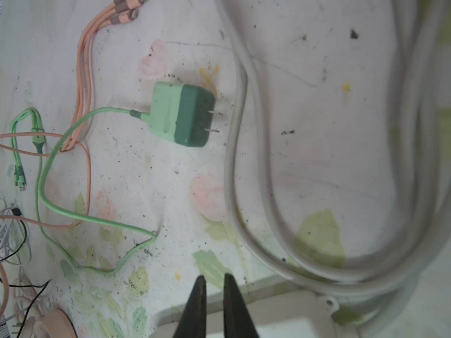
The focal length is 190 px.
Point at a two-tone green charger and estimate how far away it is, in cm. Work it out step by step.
Location: (182, 117)
Endpoints: (166, 139), (184, 84)
Span in the image = √((184 − 166)² + (139 − 84)²) = 58 px
Real span ≈ 4.0 cm
Depth = focal length × real span ÷ span in the image = 190 × 4.0 ÷ 58 = 13.1 cm
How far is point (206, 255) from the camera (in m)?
0.17
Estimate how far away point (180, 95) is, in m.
0.14
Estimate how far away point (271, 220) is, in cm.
13.7
